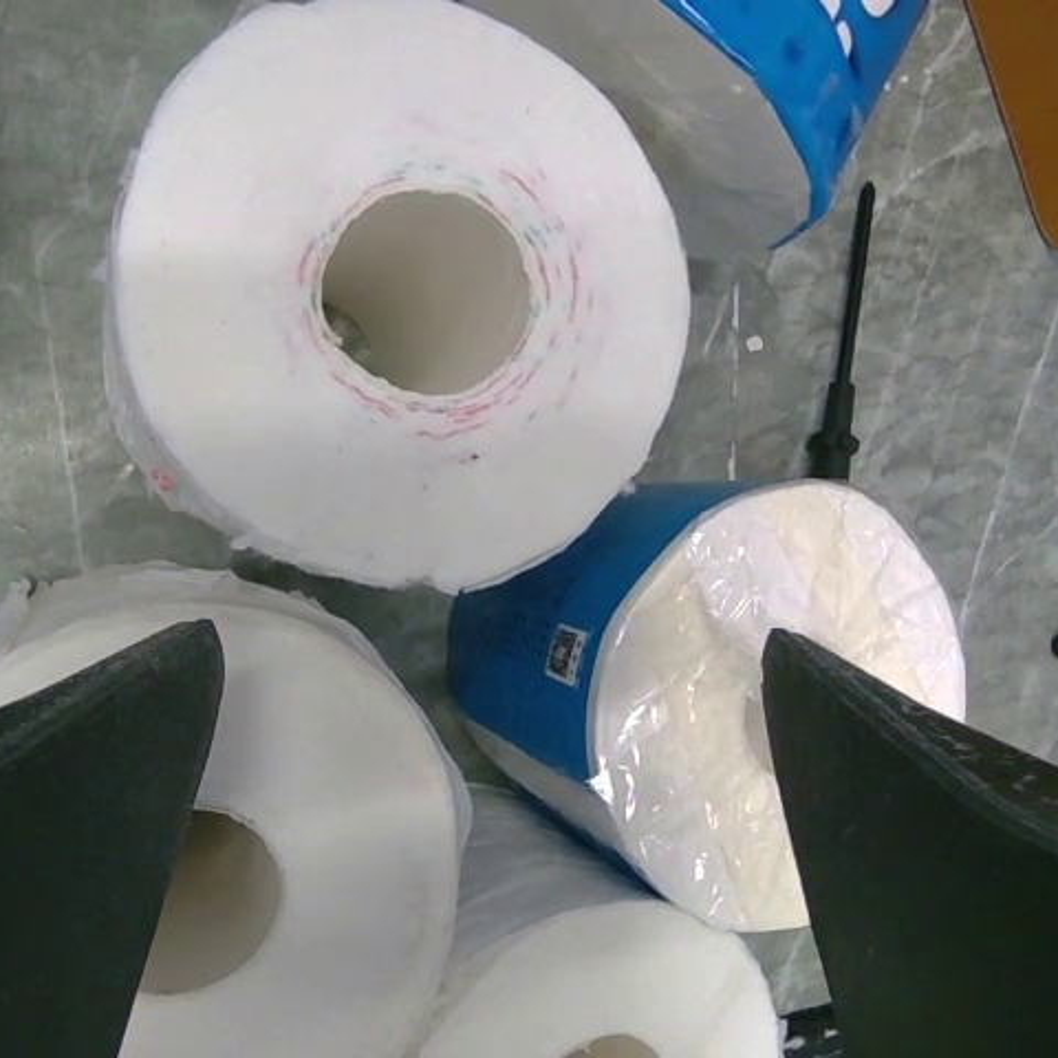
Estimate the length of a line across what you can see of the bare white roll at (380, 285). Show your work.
Physical size ≈ 10.7 cm
Edge pixels: (121, 199), (673, 383)
Apparent size = √((673 − 121)² + (383 − 199)²) = 582 px
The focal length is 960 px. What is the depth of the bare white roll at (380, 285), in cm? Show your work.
Distance from the camera = focal length × physical size / apparent size = 960 × 10.7 / 582 = 17.6 cm
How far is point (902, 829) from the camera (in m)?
0.096
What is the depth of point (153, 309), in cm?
15.5
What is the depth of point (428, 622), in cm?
29.8
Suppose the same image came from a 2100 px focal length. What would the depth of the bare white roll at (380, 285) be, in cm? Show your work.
Distance from the camera = focal length × physical size / apparent size = 2100 × 10.7 / 582 = 38.6 cm
